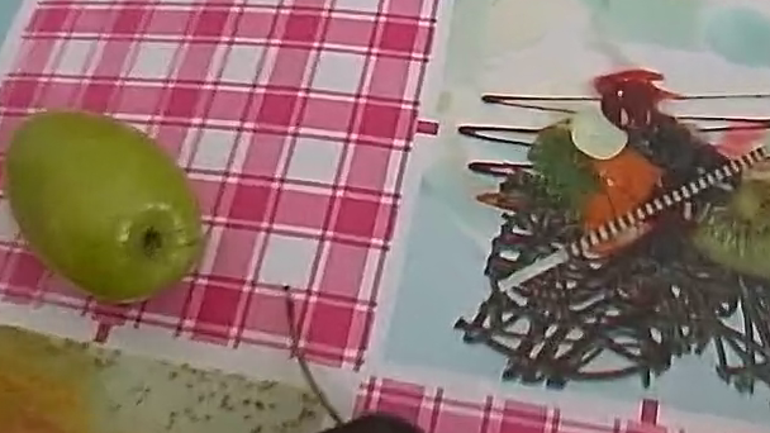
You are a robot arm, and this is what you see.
In reality, the green fruit @ <100, 201> is 3.7 cm wide.
